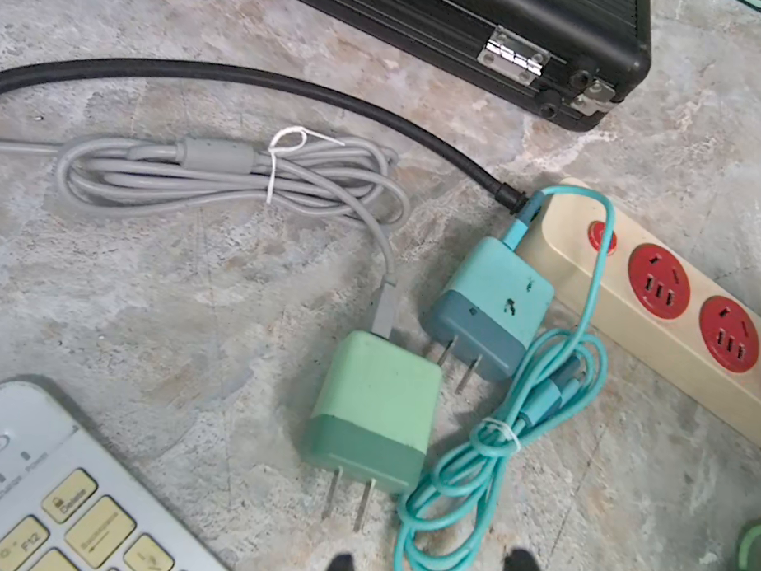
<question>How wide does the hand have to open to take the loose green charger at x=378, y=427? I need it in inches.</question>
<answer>Approx. 1.7in</answer>
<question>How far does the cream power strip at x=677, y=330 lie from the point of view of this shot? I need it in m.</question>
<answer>Approx. 0.270m</answer>
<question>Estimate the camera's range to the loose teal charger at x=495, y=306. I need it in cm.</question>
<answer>Approx. 23.5cm</answer>
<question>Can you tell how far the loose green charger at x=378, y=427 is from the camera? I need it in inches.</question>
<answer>Approx. 7.8in</answer>
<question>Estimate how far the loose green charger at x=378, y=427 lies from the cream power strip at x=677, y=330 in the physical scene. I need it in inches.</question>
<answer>Approx. 6.2in</answer>
